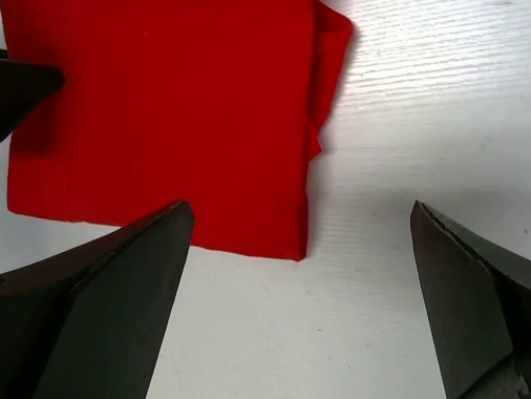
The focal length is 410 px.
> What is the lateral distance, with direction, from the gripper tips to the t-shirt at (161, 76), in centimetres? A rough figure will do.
left by 11
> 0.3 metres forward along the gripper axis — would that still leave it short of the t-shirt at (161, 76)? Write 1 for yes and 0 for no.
0
